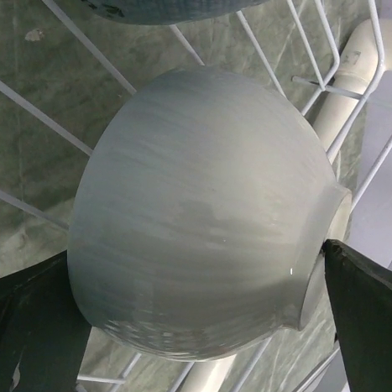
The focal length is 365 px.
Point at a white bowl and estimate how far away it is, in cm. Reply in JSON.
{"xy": [200, 202], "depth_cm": 9.9}
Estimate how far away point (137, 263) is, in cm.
9.9
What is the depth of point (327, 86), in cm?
23.4
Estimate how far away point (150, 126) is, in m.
0.102
